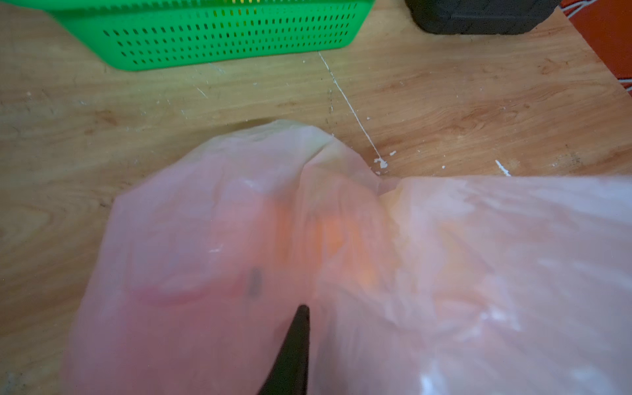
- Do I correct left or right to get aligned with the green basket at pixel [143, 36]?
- Left.
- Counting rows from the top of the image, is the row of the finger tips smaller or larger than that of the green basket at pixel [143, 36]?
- Larger.
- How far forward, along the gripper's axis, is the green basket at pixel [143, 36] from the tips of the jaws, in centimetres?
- 18.0 cm.
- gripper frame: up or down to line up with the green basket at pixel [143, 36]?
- Up.
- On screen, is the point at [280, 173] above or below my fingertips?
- Above.
